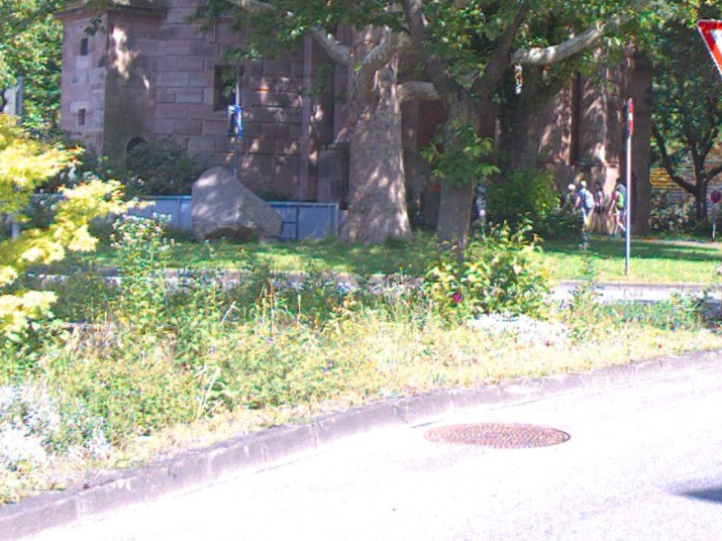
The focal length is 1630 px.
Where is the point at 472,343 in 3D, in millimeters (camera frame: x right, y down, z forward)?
(797, 496, 11686)

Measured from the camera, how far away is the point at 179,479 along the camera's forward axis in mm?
7812

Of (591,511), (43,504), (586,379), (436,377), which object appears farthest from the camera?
(586,379)

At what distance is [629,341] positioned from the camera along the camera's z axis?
12.9m

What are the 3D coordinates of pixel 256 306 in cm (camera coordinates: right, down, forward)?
(-75, 24, 1189)

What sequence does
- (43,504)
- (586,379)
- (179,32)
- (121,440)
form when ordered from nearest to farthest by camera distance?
(43,504) → (121,440) → (586,379) → (179,32)

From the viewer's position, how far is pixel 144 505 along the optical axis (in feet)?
24.8

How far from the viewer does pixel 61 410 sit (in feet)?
26.8

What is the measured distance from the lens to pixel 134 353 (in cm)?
1072

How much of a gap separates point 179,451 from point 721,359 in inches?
228

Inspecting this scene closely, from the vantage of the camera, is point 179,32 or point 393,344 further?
point 179,32

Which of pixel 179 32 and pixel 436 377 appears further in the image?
pixel 179 32

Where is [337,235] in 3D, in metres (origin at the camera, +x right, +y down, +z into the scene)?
(-0.44, -0.64, 31.12)

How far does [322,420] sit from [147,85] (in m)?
43.0

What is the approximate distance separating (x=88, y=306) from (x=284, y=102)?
39393mm

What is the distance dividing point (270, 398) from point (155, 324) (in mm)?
2137

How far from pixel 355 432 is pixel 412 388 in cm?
104

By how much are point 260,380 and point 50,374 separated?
1.31 metres

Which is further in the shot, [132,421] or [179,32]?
[179,32]

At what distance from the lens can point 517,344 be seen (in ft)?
40.0

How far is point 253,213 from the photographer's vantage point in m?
33.3

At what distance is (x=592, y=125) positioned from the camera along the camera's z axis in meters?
56.9

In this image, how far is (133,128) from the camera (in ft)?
167
